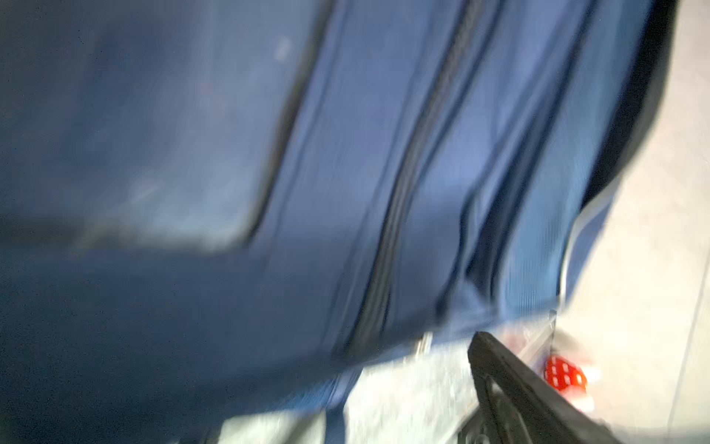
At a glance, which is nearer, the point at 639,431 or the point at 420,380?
the point at 420,380

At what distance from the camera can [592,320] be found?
1.656 ft

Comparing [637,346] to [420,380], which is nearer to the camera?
[420,380]

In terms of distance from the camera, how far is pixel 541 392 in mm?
66

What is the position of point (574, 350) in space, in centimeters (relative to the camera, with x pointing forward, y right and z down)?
(53.0, 47.1, 27.7)

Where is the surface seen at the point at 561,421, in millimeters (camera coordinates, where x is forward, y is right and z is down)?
(60, 51, 48)

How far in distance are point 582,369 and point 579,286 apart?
154mm

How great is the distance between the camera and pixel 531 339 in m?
0.450

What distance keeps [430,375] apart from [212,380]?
21.7cm

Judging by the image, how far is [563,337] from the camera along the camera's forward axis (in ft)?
1.780

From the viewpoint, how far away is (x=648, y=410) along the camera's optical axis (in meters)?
0.454

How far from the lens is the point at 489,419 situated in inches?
3.33

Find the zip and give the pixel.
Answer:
(388, 230)

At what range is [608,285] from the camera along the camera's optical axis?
48.4cm

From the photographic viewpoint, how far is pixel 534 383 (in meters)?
0.071

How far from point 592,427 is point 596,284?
2.045ft

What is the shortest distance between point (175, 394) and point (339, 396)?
0.317 ft

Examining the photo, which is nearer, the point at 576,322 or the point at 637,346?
the point at 637,346
